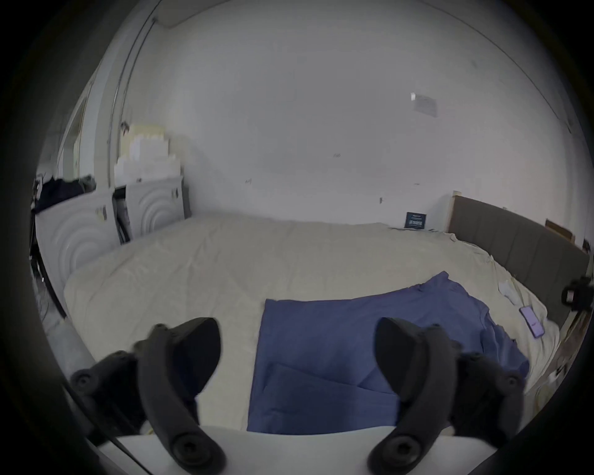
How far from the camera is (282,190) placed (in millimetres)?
1235

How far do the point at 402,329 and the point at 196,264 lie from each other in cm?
65.4

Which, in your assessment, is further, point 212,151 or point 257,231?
point 212,151

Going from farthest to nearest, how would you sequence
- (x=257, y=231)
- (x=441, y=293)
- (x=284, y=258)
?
(x=257, y=231) > (x=284, y=258) > (x=441, y=293)

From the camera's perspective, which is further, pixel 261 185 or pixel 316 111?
pixel 261 185

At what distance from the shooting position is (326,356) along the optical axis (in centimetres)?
28.0

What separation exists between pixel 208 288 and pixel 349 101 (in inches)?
52.58

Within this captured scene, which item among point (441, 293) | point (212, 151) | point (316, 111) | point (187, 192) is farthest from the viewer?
point (187, 192)

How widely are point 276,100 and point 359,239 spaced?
44.05 inches

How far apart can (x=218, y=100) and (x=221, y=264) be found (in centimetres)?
136.1

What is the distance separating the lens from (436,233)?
3.154 feet

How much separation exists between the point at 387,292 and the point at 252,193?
1.140 meters

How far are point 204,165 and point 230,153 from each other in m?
0.279

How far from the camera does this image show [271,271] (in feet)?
1.842

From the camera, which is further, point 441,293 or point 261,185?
point 261,185

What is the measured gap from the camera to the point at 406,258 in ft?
2.149

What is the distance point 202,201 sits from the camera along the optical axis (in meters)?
1.385

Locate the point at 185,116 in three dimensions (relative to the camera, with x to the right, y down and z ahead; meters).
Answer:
(-1.031, -1.119, 1.130)

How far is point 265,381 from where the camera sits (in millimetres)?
229

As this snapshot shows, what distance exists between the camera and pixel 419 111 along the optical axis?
838 mm

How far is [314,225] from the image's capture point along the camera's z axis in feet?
3.496

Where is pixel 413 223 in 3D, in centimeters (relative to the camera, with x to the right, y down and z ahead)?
(86.7, -11.2, 113.2)

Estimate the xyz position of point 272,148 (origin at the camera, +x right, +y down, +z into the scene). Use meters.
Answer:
(-0.181, -0.642, 1.142)
